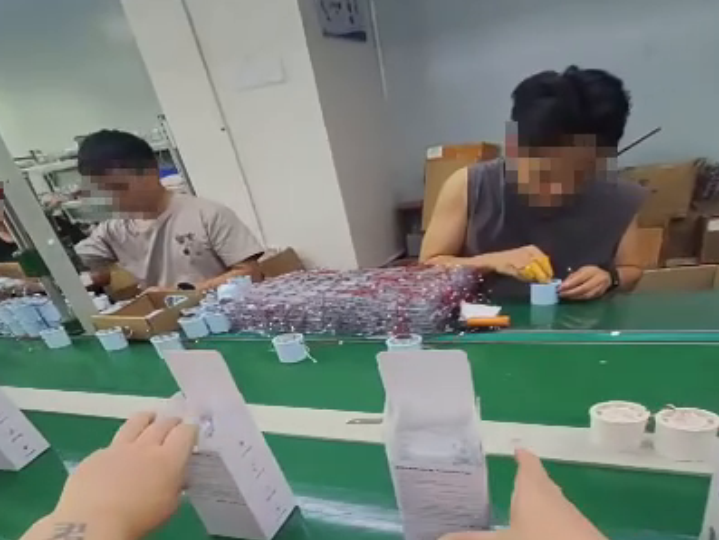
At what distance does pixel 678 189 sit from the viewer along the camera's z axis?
3082mm

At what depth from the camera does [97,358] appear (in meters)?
1.444

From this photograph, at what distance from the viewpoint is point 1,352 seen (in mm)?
1609

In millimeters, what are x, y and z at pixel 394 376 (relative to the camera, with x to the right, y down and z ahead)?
(28, 107, 433)

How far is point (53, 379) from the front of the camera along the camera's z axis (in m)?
1.534

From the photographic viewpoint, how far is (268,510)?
1.636ft

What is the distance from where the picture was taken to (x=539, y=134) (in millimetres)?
1080

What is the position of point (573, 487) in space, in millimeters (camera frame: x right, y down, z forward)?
(273, 351, 655)

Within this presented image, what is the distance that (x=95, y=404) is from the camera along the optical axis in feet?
3.010

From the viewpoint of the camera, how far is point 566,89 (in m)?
1.056

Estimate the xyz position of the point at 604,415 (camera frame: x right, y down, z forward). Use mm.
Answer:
(262, 200, 583)

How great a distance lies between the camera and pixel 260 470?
499 millimetres
